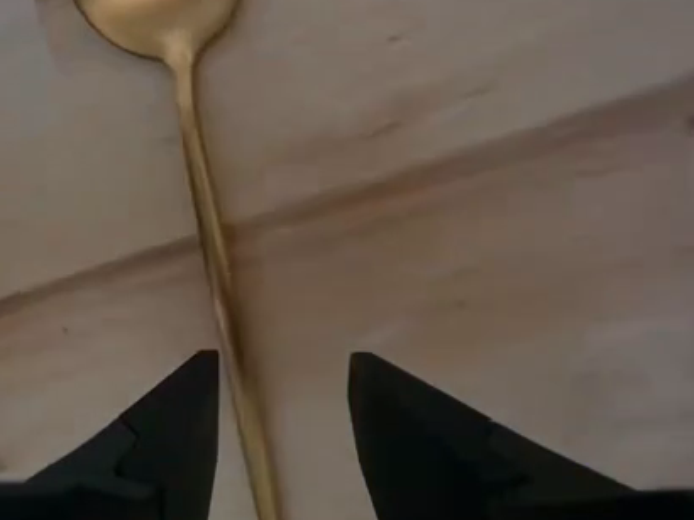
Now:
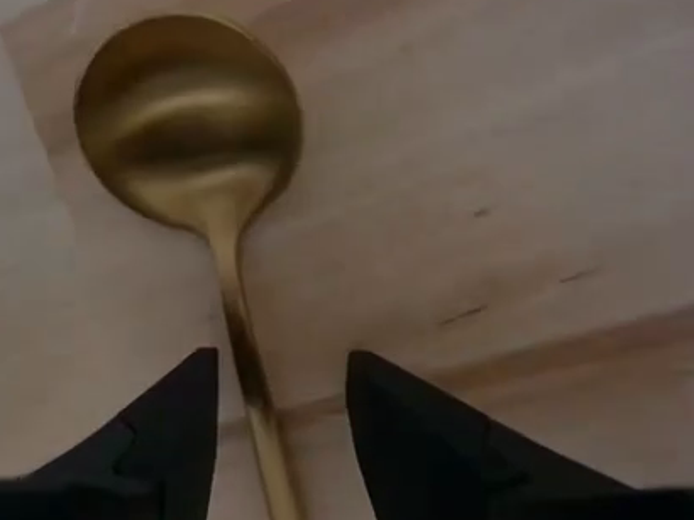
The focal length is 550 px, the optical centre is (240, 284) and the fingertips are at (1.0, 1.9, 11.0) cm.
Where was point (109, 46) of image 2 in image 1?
out of view
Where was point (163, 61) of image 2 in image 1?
out of view
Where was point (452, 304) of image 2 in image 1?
[370, 122]
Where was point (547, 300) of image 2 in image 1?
[450, 115]
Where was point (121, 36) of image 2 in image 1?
out of view
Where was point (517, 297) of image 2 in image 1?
[424, 114]
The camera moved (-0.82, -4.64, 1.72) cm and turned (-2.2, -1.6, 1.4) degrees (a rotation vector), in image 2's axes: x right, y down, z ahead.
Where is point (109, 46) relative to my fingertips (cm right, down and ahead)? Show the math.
Same point in image 1: out of view, so can't triangulate
Depth: about 10.0 cm
Right of the camera = (x - centre x) * depth / focal length = (109 - 240) * 10.0 / 550 = -2.4 cm
Down from the camera = (y - centre y) * depth / focal length = (46 - 284) * 10.0 / 550 = -4.3 cm
From the fingertips = (right, down, depth) - fingertips = (-2.4, -4.3, 10.0) - (1.0, 1.9, 11.0) = (-3.4, -6.2, -1.0) cm
Is that point where the fingertips would close? no
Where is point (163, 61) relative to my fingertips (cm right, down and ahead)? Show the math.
Same point in image 1: out of view, so can't triangulate
Depth: about 9.9 cm
Right of the camera = (x - centre x) * depth / focal length = (163 - 240) * 9.9 / 550 = -1.4 cm
Down from the camera = (y - centre y) * depth / focal length = (61 - 284) * 9.9 / 550 = -4.0 cm
From the fingertips = (right, down, depth) - fingertips = (-1.4, -4.0, 9.9) - (1.0, 1.9, 11.0) = (-2.4, -5.9, -1.1) cm
Is that point where the fingertips would close? no
